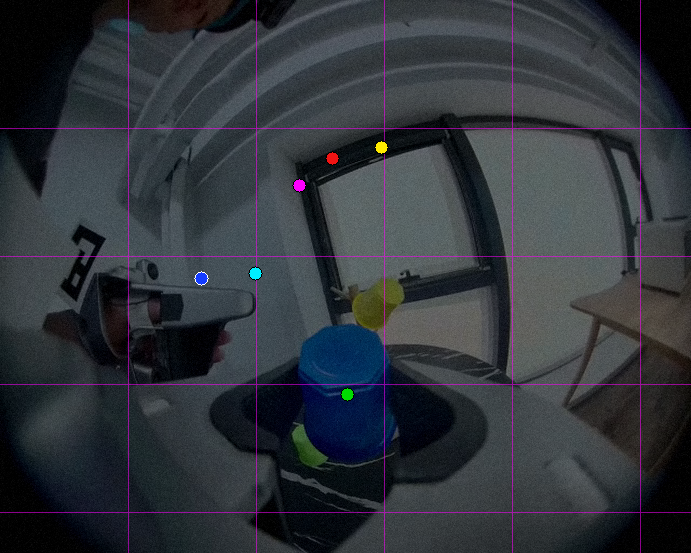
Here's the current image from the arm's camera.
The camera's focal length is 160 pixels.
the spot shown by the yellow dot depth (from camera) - 74 cm
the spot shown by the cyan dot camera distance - 73 cm
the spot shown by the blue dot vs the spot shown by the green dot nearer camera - the spot shown by the green dot
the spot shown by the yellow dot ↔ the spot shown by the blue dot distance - 141 cm
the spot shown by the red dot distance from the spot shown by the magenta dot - 25 cm
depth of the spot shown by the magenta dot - 87 cm
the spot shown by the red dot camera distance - 84 cm
